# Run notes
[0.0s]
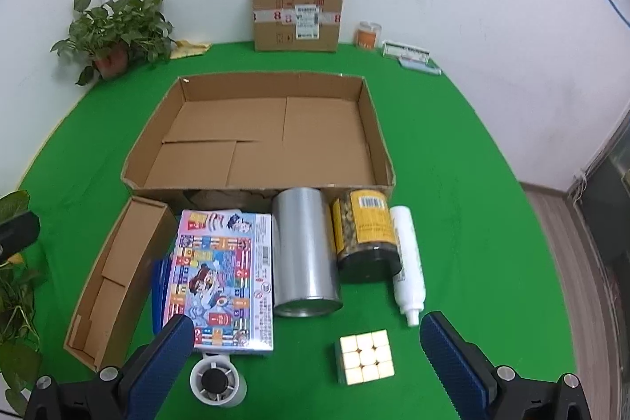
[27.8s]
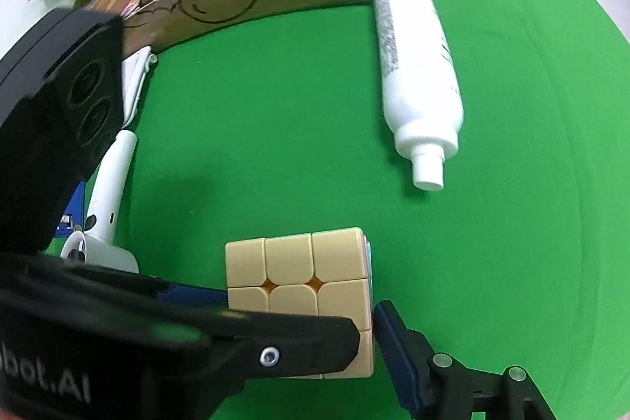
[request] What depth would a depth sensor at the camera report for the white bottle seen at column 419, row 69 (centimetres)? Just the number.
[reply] 12.1
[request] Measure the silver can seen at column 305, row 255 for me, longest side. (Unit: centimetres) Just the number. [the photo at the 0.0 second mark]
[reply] 15.7
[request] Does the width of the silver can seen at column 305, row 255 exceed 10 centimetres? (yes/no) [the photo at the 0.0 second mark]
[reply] No
